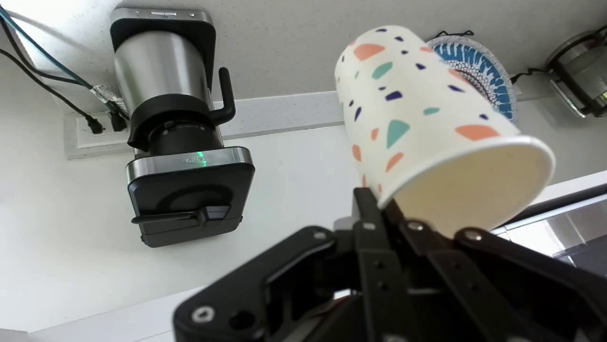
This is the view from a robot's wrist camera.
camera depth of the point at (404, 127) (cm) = 15.2
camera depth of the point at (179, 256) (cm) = 67.9
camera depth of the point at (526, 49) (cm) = 110.5
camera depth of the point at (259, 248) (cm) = 72.4
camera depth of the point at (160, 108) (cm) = 53.0
